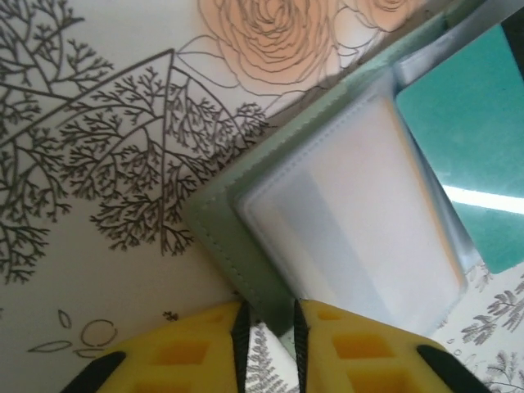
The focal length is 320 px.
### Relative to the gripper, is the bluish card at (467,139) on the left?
nope

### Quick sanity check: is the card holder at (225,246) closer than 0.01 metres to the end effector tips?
nope

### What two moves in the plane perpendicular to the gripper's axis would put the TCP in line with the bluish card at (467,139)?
right: 6.2 centimetres, up: 4.5 centimetres

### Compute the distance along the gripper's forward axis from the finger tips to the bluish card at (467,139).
2.9 centimetres

